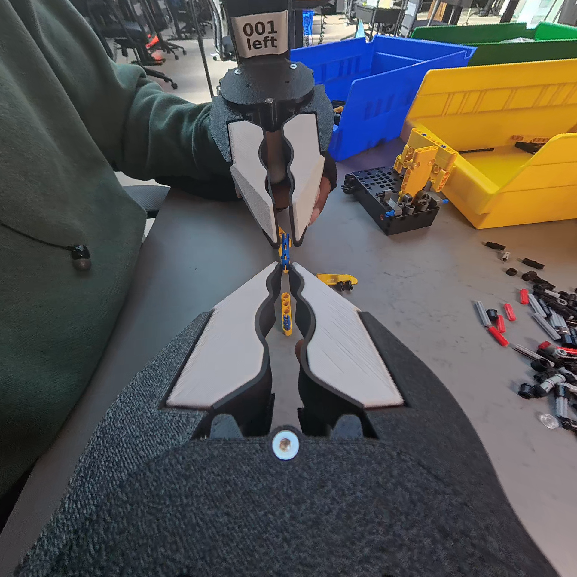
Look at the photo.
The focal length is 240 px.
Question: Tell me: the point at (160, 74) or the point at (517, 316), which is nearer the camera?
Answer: point at (517, 316)

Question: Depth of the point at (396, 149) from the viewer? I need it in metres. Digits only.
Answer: 0.405

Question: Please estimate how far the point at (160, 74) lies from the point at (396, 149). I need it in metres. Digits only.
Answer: 3.984

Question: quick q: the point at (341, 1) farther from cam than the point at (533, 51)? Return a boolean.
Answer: True

